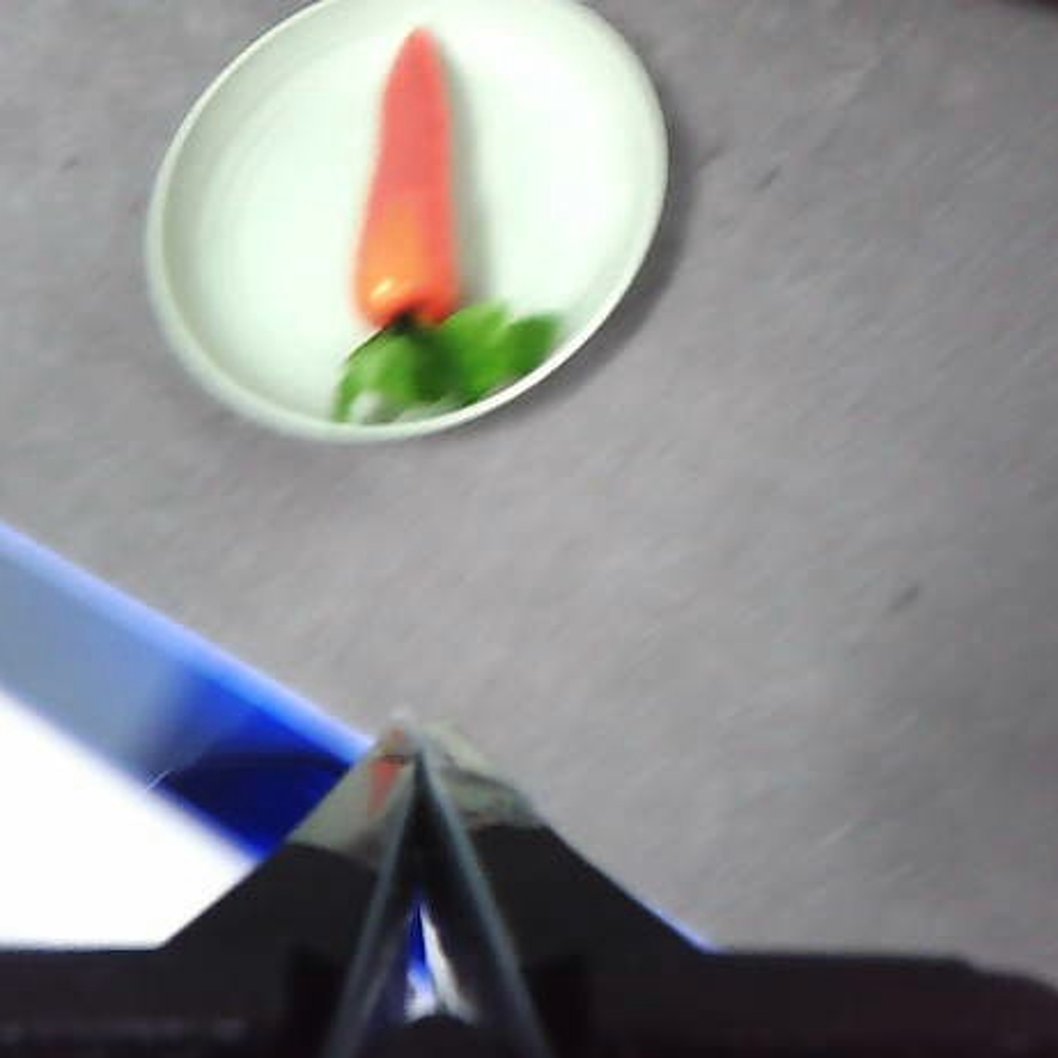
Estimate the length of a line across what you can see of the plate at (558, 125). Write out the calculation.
Physical span ≈ 20.1 cm
Opposite edges: (148, 220), (657, 220)
Apparent span = 657 - 148 = 509 px
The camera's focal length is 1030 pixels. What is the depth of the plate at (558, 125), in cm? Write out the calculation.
Distance from the camera = focal length * physical span / apparent span = 1030 * 20.1 / 509 = 40.7 cm
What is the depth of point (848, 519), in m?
0.347
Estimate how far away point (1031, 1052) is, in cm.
5.4
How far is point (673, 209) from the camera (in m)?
0.394
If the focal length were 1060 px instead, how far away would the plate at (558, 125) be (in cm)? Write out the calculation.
Distance from the camera = focal length * physical span / apparent span = 1060 * 20.1 / 509 = 41.9 cm
